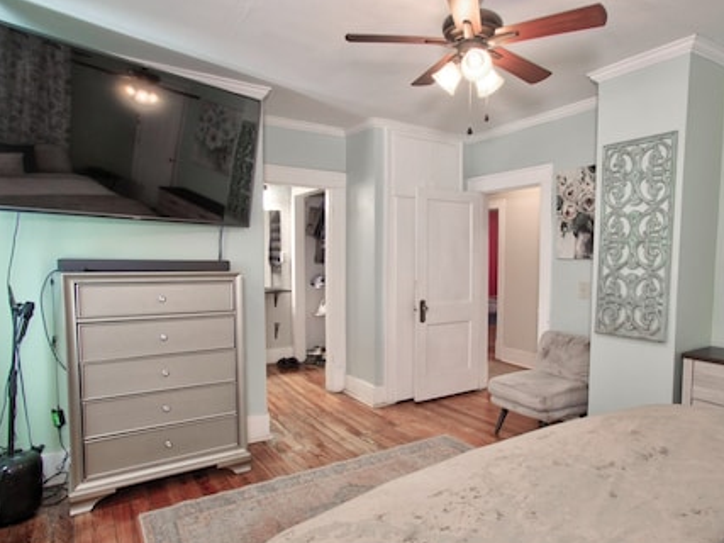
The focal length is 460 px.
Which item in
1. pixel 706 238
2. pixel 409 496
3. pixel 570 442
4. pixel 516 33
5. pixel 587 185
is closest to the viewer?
pixel 409 496

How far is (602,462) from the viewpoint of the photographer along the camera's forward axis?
1.26m

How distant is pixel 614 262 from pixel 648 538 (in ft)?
7.26

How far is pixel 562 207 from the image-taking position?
11.7ft

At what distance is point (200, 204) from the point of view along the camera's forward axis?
116 inches

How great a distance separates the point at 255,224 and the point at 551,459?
2.50m

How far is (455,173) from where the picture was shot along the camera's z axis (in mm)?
4446

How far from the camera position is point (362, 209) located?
4.21 meters

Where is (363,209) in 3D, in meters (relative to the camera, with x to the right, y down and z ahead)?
(0.03, -0.55, 4.19)

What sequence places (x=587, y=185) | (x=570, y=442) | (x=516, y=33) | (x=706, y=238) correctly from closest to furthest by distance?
(x=570, y=442)
(x=516, y=33)
(x=706, y=238)
(x=587, y=185)

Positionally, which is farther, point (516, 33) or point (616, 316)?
point (616, 316)

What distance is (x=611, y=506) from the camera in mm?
1030

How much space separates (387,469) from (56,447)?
1.95m

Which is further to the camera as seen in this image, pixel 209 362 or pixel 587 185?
pixel 587 185

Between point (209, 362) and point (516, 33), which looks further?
point (209, 362)

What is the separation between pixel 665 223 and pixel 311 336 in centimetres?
431

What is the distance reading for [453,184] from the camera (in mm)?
4427

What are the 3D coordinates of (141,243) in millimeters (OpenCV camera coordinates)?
(-1333, -163, 2966)

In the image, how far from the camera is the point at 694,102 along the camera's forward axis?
8.05ft

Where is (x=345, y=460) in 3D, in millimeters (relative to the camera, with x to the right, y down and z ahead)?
(-100, 1235, 2966)

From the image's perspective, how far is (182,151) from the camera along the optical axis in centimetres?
281

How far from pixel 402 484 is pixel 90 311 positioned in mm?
1928

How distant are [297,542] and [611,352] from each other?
2530 mm
